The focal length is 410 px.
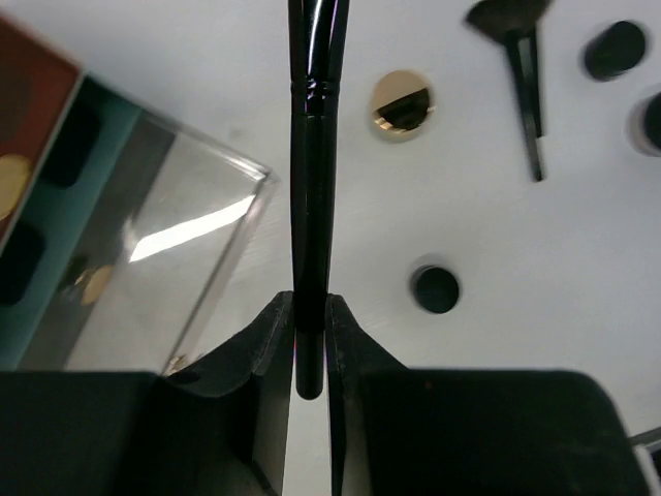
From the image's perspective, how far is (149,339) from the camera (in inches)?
16.46

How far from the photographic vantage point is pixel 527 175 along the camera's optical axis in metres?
0.408

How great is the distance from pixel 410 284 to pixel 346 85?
212 millimetres

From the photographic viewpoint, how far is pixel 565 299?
414 mm

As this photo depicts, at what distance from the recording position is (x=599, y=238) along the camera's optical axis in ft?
1.349

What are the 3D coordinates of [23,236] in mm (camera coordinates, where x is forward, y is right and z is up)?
(326, -248, 15)

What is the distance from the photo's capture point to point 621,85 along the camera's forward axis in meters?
0.404

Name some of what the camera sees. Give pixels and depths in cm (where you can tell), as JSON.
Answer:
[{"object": "clear drawer", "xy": [176, 239]}, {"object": "black brush", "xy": [312, 155], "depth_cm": 12.1}]

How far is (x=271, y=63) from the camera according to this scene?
1.327 ft

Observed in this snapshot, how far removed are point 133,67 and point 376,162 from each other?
0.867ft

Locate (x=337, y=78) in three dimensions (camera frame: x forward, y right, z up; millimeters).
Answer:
(116, 3, 51)

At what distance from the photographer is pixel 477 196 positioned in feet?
1.345

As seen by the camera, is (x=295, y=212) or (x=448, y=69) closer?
(x=295, y=212)

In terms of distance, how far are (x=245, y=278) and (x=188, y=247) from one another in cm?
6.6

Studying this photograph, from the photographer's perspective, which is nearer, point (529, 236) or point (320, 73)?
point (320, 73)

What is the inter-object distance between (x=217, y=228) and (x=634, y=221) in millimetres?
429

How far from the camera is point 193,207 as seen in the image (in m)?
0.411
